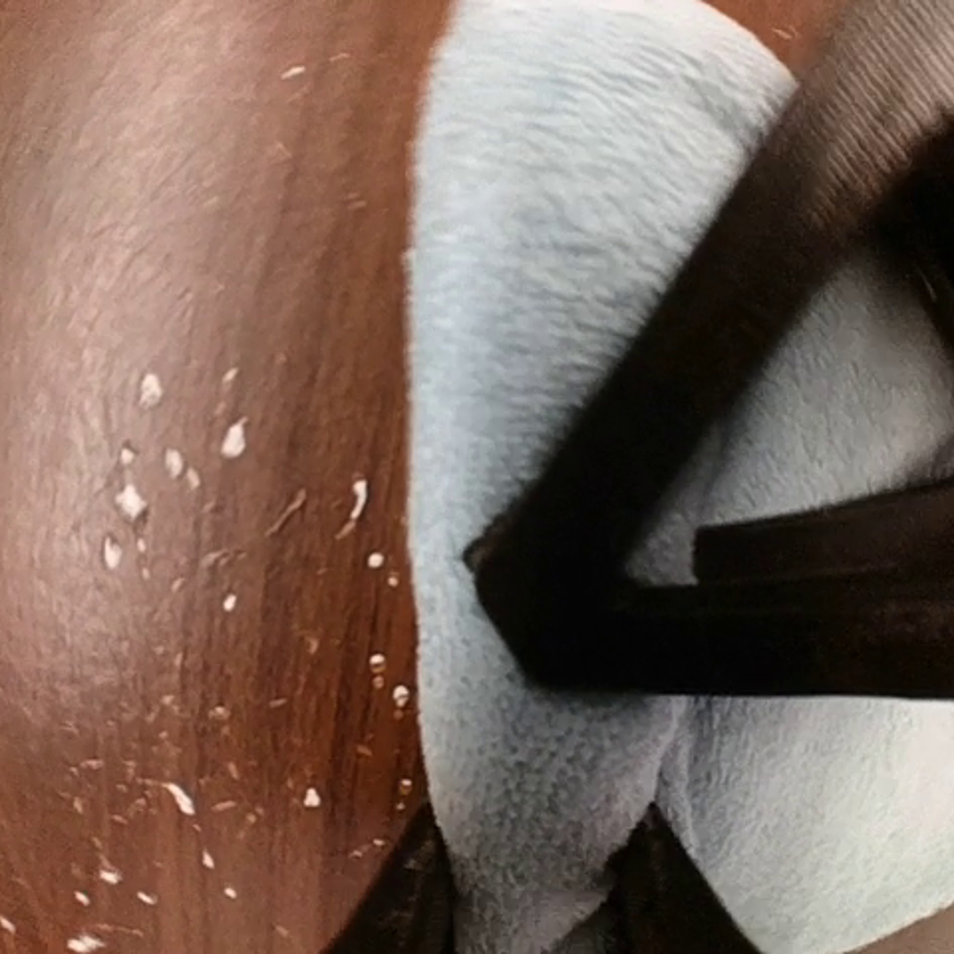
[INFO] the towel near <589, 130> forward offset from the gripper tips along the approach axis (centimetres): 2
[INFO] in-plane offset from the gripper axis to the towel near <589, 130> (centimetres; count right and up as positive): 1, 10
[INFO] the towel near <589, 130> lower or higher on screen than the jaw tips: higher
